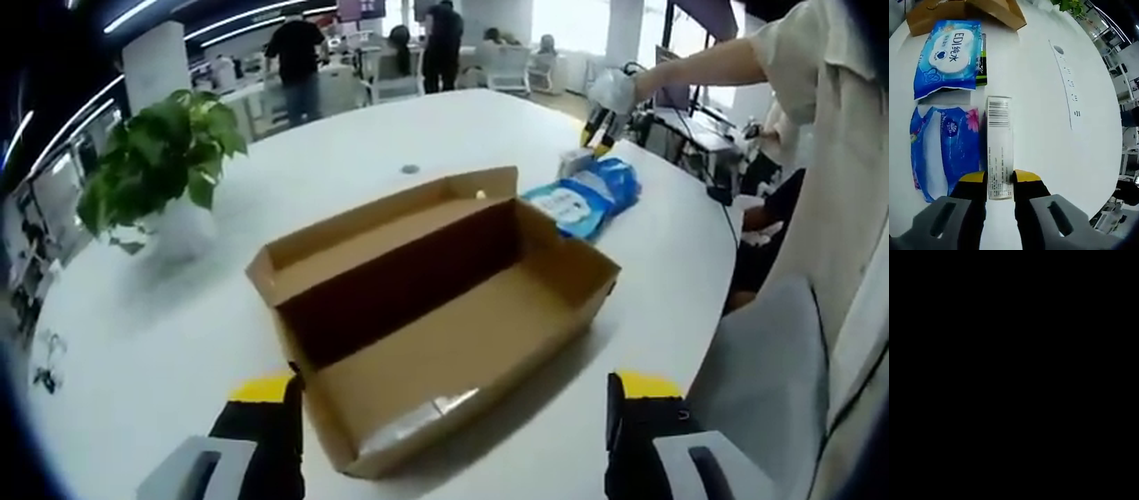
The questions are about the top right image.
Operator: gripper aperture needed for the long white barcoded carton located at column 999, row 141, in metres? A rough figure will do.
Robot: I'd say 0.03 m.
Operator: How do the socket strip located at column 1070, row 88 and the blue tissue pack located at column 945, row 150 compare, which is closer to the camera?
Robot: It looks like the blue tissue pack is nearer.
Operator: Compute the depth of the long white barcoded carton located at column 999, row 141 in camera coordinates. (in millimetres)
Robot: Estimated at 111 mm.
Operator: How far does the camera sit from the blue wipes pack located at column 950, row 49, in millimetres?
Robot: Estimated at 140 mm.
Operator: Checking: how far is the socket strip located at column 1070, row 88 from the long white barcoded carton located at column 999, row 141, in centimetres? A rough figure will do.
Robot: My estimate is 25 cm.
